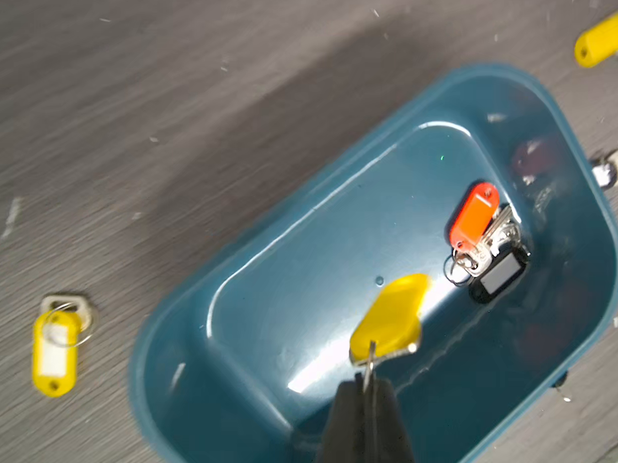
The yellow-tagged key at pixel (57, 326) has a depth from the camera of 7.4 inches.
From one end to the other, the yellow-tagged key at pixel (57, 326) is roughly 1.9 inches.
